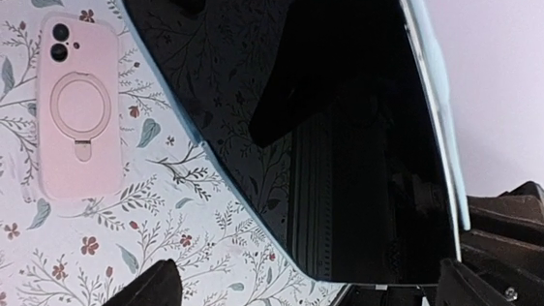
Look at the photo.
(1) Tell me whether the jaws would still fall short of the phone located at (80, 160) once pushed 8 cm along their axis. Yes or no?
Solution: Yes
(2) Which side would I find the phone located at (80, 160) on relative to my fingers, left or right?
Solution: left
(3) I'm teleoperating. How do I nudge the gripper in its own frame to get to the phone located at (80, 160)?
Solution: 18.0 cm to the left, 3.9 cm down and 11.9 cm forward
